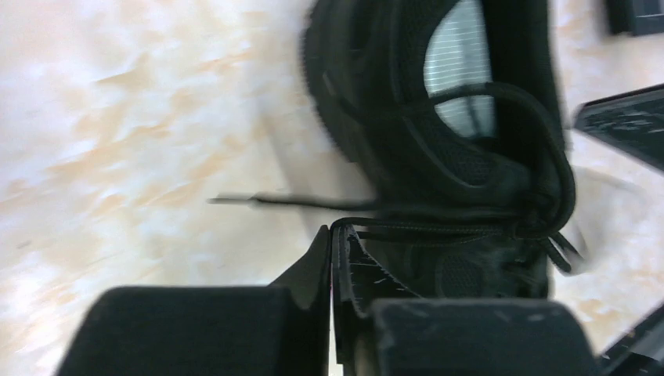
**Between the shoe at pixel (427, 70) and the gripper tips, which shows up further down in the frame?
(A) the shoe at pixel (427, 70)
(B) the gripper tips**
(B)

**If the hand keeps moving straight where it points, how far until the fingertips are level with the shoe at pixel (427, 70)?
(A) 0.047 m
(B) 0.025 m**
(A)

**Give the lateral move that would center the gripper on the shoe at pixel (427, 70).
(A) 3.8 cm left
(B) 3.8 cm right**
(B)

